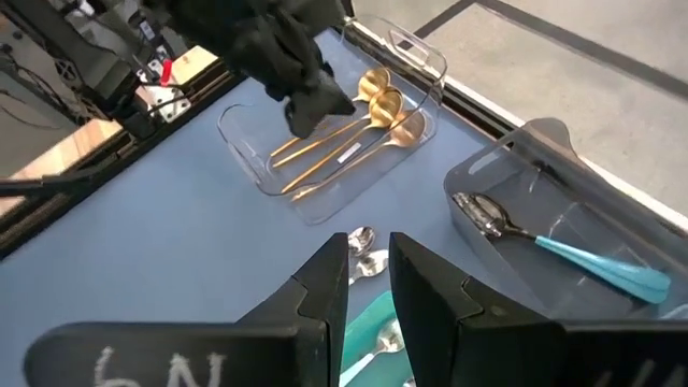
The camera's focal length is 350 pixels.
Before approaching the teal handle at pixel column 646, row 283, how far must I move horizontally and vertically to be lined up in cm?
Right: 26.6 centimetres and down: 13.3 centimetres.
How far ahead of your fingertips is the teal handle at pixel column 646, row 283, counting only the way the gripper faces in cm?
Roughly 16.9 centimetres.
